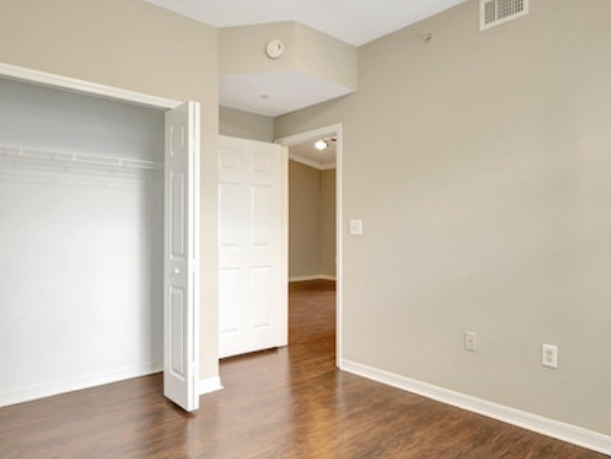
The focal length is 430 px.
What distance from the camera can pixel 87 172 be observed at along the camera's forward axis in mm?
3494

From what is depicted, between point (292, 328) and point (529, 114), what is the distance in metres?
3.80

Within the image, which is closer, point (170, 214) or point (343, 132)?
point (170, 214)

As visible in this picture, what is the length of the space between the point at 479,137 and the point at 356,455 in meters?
2.21

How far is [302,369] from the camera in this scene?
3.90 m

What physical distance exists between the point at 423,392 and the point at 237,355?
6.30 ft

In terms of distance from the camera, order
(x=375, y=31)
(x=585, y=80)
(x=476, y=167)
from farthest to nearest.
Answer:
(x=375, y=31) > (x=476, y=167) > (x=585, y=80)

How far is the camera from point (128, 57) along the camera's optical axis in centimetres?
299

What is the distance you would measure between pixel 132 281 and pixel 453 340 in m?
2.71

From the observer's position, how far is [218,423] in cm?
278

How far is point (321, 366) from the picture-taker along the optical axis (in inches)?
157

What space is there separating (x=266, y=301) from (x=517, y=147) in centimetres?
284

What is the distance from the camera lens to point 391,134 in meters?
3.56

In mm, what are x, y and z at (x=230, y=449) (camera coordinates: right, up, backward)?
(-436, -1270, -2435)

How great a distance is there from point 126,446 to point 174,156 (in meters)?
1.92

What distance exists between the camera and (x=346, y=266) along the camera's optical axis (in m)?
3.94

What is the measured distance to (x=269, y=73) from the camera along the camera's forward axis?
346cm

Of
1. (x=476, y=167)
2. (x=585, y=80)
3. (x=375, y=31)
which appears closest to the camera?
(x=585, y=80)

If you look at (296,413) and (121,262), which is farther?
(121,262)

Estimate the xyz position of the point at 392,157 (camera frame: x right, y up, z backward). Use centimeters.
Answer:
(72, 59, -355)

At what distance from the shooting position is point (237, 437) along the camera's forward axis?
257 cm

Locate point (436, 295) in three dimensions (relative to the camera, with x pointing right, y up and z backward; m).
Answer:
(0.99, -0.50, -3.24)
